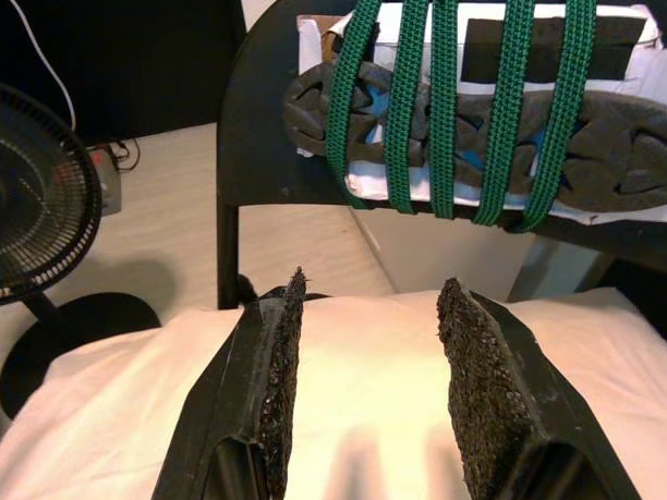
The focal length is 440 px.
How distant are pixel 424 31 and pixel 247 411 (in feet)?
0.913

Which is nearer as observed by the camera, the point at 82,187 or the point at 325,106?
the point at 325,106

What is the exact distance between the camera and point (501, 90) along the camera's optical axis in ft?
0.875

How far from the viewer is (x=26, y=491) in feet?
0.906

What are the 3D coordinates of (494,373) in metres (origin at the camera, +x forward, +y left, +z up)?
(0.079, -0.029, -0.022)

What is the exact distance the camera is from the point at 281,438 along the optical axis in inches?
3.05

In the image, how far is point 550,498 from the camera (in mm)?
68

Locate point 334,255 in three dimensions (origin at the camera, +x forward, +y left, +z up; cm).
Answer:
(113.5, -0.2, -1.4)

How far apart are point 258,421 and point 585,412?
5.2 centimetres

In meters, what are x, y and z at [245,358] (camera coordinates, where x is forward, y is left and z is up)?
(0.078, 0.016, -0.020)

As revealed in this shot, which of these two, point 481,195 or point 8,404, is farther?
point 8,404

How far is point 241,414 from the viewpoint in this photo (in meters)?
0.067

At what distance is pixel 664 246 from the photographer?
293 millimetres

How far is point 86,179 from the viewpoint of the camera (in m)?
0.687

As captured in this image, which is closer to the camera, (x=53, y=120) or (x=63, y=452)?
(x=63, y=452)

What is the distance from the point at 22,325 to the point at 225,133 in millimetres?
970

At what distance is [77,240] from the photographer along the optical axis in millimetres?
702

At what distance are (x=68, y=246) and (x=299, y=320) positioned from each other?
73.6 centimetres

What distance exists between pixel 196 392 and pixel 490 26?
0.280m

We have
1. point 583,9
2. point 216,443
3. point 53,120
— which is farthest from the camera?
point 53,120

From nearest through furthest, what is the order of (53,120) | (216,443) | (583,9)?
(216,443), (583,9), (53,120)

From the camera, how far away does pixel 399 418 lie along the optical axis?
25.3cm
